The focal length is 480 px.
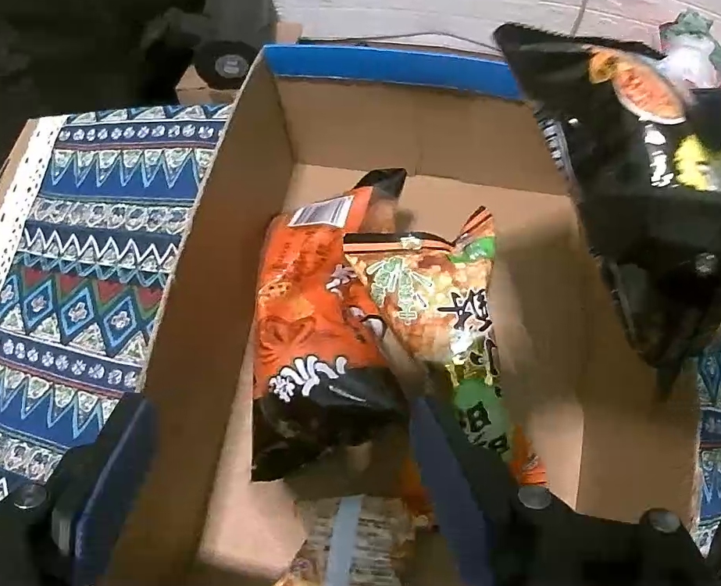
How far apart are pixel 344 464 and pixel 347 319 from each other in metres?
0.089

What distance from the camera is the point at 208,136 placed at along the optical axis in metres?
0.357

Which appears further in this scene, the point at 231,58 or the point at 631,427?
the point at 231,58

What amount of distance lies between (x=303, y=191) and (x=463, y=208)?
11.6 centimetres

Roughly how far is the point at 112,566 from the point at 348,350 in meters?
0.144

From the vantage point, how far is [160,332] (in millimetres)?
183

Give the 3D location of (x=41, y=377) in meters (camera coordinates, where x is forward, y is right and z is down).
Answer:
(0.286, -0.227, 0.064)

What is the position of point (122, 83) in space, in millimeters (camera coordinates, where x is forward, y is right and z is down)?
(599, -344, -313)

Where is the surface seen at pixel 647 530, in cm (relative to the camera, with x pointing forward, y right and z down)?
(6.7, 5.3, 4.1)

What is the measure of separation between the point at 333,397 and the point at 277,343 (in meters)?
0.037

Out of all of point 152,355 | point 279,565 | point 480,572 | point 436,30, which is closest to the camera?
point 480,572

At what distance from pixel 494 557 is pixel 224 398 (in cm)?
21.9

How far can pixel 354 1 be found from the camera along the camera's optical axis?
80.5 cm

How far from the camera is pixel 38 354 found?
0.959 feet

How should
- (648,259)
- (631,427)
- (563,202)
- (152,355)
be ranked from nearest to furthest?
(648,259) < (152,355) < (631,427) < (563,202)

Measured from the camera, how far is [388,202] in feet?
0.864

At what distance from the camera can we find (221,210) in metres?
0.233

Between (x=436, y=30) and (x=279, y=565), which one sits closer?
(x=279, y=565)

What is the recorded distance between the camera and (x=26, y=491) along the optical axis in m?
0.063

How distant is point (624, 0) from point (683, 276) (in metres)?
0.927

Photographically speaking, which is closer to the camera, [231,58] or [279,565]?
[279,565]

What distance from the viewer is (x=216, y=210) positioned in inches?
8.90

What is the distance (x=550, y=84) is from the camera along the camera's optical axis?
113 mm
